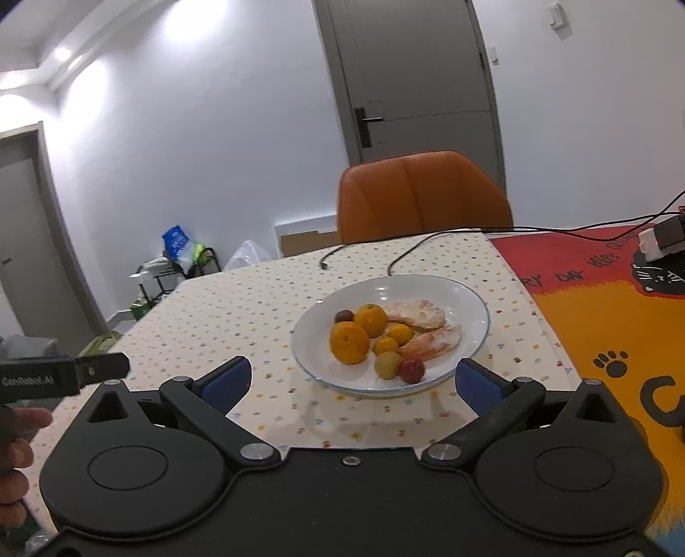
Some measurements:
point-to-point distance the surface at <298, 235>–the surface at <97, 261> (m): 1.98
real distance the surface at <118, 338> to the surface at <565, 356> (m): 2.86
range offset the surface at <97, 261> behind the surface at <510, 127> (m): 0.80
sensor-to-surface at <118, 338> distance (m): 2.11
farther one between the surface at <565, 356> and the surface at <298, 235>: surface at <298, 235>
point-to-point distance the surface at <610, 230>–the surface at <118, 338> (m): 3.01
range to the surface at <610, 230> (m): 0.49
